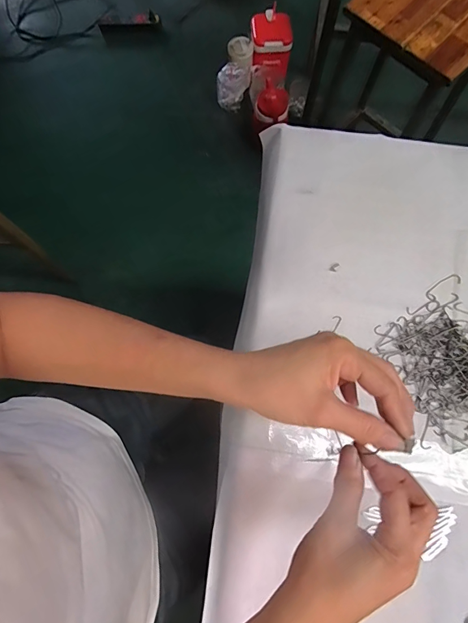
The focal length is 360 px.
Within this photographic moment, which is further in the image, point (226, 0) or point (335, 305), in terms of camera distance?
point (226, 0)

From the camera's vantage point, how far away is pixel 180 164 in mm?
1428

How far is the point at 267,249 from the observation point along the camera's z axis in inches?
18.49

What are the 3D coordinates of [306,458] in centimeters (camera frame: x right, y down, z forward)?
(8.2, 16.7, 41.1)

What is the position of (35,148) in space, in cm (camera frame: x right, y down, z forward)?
(-87.7, -72.2, 160.6)

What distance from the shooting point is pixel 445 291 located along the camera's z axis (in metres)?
0.459

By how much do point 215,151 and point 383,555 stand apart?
1430mm

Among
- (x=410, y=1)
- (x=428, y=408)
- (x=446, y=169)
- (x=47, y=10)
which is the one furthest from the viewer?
(x=47, y=10)

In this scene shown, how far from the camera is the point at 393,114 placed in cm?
125.6

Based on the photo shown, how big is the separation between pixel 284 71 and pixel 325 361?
1.495 metres

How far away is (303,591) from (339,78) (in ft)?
3.830

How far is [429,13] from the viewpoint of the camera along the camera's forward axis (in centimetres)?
79.3

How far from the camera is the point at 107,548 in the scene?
0.364m

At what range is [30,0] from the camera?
1.484m

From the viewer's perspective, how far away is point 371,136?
507 millimetres

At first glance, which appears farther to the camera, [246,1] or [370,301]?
[246,1]

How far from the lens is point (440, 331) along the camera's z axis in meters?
0.446

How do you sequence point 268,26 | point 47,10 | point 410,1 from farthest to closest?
point 47,10, point 268,26, point 410,1

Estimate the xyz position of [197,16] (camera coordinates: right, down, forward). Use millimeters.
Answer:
(-159, -1296, 1591)

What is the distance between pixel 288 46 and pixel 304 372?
148.6 centimetres

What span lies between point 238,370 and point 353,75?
3.705 ft

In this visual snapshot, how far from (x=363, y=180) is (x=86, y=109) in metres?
1.579

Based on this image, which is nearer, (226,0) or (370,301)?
(370,301)
